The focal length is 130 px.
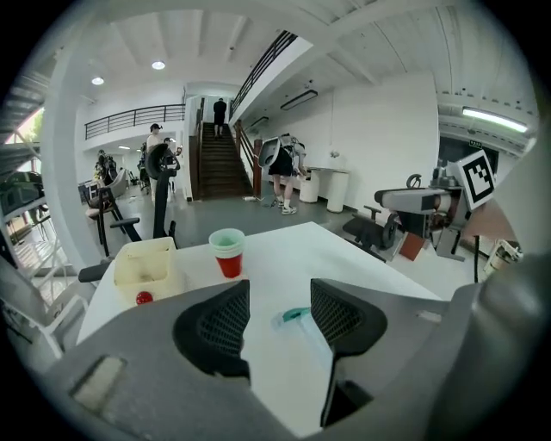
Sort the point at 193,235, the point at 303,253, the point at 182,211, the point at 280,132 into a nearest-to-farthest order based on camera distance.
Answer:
the point at 303,253, the point at 193,235, the point at 182,211, the point at 280,132

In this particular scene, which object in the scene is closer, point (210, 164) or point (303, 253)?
point (303, 253)

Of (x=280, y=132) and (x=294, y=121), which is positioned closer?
(x=294, y=121)

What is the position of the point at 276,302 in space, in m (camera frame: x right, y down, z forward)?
(-0.003, 0.176, 0.236)

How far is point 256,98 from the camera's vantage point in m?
2.373

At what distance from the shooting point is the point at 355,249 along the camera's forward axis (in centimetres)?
41.6

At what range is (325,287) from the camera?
0.077 m

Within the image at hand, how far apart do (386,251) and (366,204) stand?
0.894 metres

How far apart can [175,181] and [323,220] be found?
3.185 metres

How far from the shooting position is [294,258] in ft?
1.200

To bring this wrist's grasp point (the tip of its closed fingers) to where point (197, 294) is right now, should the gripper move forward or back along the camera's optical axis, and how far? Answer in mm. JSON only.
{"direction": "back", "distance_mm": 48}

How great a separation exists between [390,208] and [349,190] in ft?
8.089

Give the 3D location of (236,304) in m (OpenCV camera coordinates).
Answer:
(-0.027, 0.056, 0.071)

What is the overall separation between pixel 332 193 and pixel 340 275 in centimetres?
217.2

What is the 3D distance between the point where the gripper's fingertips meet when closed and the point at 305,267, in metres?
0.249

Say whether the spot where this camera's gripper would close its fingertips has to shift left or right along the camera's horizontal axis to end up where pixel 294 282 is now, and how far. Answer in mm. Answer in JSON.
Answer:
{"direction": "right", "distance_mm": 32}

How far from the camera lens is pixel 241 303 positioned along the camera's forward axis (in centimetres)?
7.8

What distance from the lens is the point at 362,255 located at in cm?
38.3

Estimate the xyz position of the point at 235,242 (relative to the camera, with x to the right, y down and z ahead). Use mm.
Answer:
(-91, 56, 267)

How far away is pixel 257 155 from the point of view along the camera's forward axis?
2.719 meters

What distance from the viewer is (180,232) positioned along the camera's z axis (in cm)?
133.7

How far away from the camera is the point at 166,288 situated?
0.151m

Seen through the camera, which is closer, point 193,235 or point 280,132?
point 193,235

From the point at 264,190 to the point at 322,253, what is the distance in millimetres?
3308

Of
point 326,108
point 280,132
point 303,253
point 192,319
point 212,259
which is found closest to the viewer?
point 192,319

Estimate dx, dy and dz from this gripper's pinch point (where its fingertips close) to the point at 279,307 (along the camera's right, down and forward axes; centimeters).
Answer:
(-0.5, 12.7, 11.4)

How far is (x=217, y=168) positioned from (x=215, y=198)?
3.294 ft
